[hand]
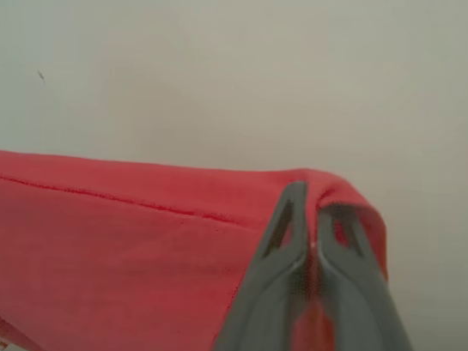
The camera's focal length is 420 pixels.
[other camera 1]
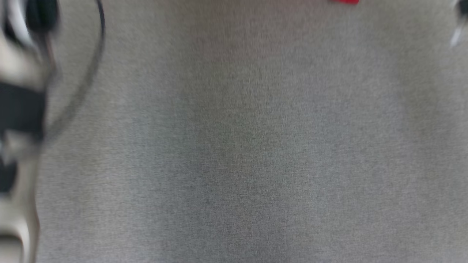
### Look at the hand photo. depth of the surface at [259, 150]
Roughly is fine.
Depth: 40 cm.

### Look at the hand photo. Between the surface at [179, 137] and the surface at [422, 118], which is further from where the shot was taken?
The surface at [179, 137] is farther.

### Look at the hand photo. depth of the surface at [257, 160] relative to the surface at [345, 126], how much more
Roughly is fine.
Roughly 6 cm farther from the camera.

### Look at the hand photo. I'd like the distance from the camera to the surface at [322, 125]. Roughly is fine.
About 36 cm.

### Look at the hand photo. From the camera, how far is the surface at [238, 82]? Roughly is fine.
The surface at [238, 82] sits about 38 cm away.

